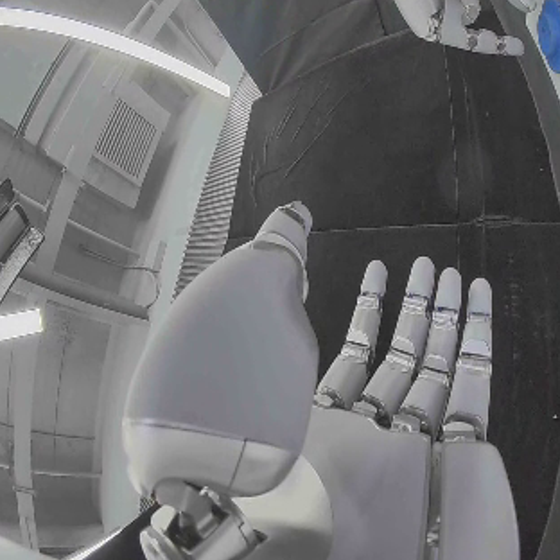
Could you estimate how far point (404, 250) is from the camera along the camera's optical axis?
65.3 centimetres

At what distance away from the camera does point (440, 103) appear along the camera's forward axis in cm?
63.4

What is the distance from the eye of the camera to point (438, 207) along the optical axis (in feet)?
1.970

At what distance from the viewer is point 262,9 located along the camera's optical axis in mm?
957

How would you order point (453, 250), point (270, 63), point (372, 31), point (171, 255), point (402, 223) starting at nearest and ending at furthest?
point (453, 250) < point (402, 223) < point (372, 31) < point (270, 63) < point (171, 255)

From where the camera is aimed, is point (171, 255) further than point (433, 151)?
Yes

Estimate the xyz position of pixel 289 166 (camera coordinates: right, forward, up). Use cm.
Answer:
(4.1, 108.6, 42.9)

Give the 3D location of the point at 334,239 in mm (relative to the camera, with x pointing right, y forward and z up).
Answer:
(192, 831, 115)

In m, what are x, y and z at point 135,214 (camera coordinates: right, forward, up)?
(-1.427, 2.130, 0.498)

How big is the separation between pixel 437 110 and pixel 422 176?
0.744ft

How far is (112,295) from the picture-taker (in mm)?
1745

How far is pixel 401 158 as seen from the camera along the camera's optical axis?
2.342ft

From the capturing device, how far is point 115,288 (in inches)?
79.51

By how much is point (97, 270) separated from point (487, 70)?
2.781 metres

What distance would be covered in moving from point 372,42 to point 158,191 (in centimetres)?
208.5

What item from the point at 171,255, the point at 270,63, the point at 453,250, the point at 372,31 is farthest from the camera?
the point at 171,255

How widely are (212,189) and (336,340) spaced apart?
1.224 metres

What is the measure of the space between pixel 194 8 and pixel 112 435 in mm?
3344

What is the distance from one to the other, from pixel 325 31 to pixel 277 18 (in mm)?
262

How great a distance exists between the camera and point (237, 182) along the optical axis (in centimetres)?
135.7

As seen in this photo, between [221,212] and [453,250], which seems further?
[221,212]

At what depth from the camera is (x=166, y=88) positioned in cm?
208.1

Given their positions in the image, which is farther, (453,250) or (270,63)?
(270,63)
